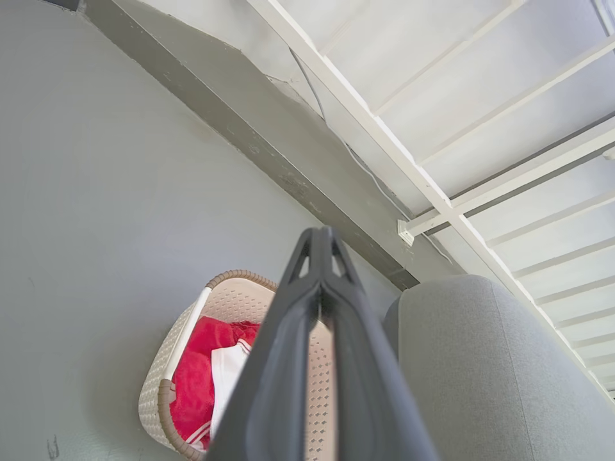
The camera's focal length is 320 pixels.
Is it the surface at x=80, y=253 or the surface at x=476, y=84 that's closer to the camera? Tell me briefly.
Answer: Closer: the surface at x=80, y=253
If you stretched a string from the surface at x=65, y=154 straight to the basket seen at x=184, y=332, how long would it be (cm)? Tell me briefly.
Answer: Roughly 35.5 cm in a straight line.
